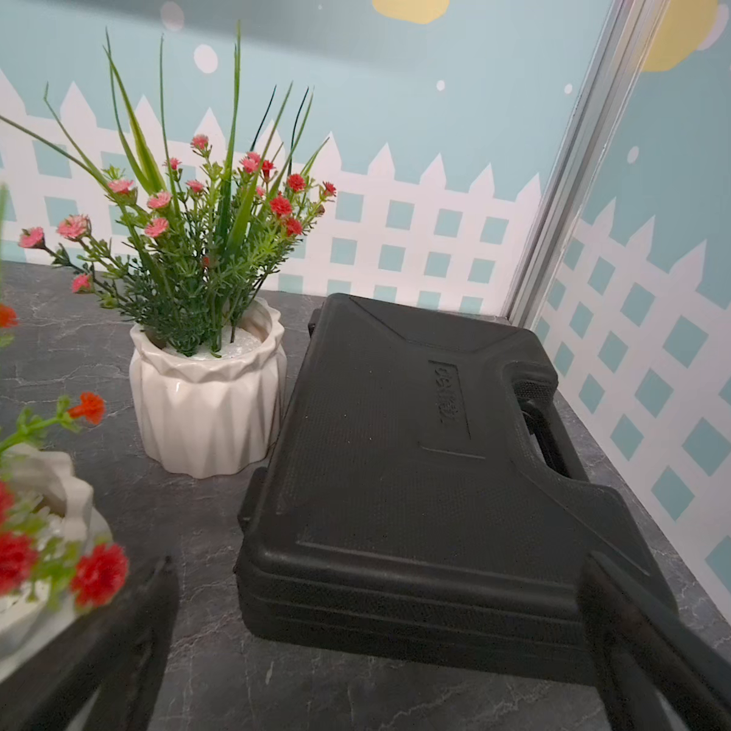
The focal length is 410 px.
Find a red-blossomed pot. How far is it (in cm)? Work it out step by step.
Pixel: (207, 404)
Endpoints: (135, 411), (284, 376)
Apparent span = √((284 - 135)² + (411 - 376)²) = 153 px
Physical span ≈ 8.6 cm
Distance = focal length × physical span / apparent span = 410 × 8.6 / 153 = 23.0 cm
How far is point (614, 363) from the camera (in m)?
0.414
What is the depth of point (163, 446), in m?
0.240
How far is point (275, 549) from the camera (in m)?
0.158
